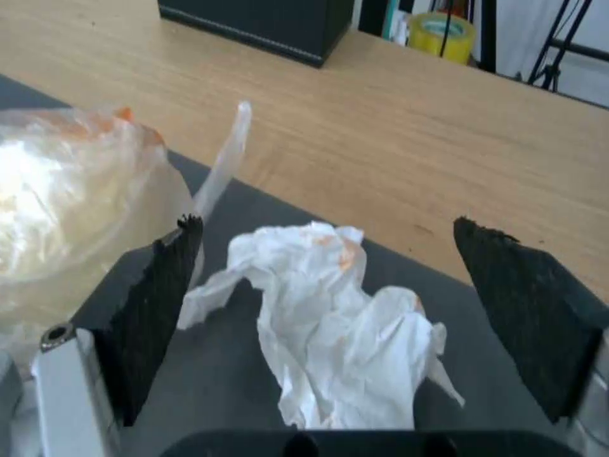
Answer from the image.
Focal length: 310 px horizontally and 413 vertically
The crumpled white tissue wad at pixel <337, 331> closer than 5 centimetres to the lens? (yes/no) No.
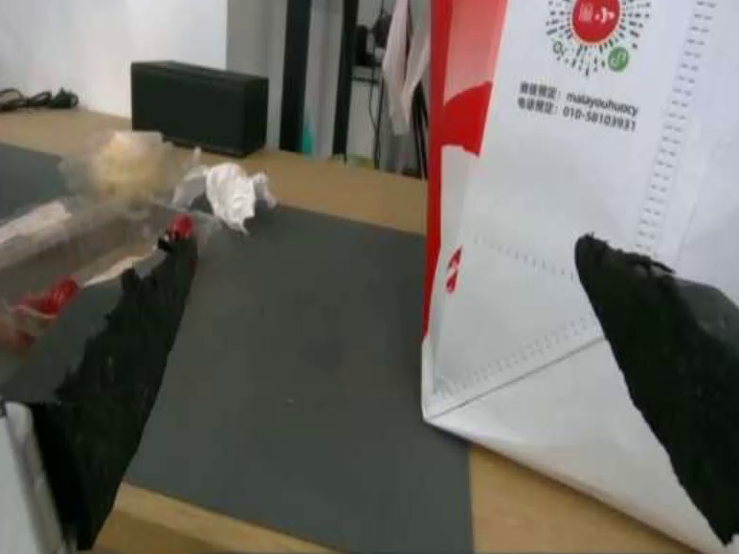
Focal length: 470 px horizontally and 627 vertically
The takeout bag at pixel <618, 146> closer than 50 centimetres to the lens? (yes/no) Yes.
